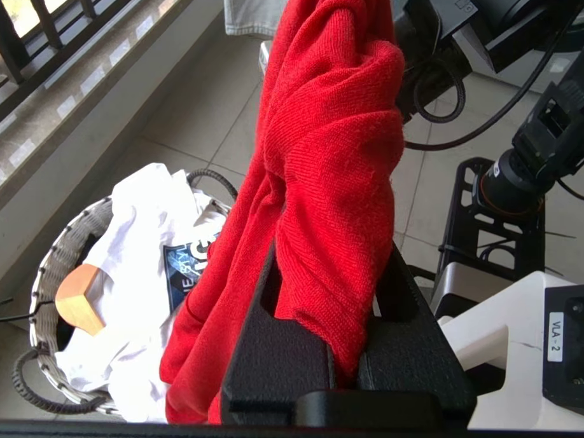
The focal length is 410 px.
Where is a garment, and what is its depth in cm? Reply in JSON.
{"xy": [149, 252], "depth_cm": 68.7}
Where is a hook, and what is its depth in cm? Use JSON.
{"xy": [2, 302], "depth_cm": 90.9}
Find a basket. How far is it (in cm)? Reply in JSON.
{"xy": [90, 224], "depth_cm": 73.6}
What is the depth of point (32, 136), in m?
0.864
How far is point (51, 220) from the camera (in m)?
1.004
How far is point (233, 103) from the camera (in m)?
1.367
